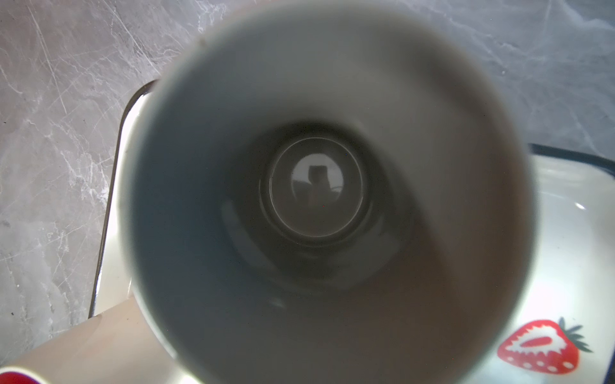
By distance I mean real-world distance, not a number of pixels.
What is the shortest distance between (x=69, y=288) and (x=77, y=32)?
0.239 m

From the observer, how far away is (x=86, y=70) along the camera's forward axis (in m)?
0.209

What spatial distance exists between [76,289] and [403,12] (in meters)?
0.368

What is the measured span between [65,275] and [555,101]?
42.5cm

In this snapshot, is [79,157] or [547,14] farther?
[79,157]

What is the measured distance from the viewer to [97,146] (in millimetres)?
207

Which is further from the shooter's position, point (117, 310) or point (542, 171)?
point (117, 310)

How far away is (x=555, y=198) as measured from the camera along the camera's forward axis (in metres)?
0.127

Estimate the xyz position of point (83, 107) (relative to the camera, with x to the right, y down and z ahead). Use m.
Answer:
(-0.212, -0.072, 0.211)

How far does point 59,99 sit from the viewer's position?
8.55 inches

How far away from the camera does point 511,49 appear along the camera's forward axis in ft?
0.448

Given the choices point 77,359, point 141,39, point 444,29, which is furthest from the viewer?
point 141,39

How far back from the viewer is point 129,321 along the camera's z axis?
0.155 metres

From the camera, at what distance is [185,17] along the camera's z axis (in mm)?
185

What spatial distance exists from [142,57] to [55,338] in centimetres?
20.7

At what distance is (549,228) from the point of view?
12.9cm

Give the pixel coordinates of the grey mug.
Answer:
[316,186]

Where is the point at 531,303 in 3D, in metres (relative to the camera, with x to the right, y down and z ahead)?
(0.142, 0.068, 0.132)
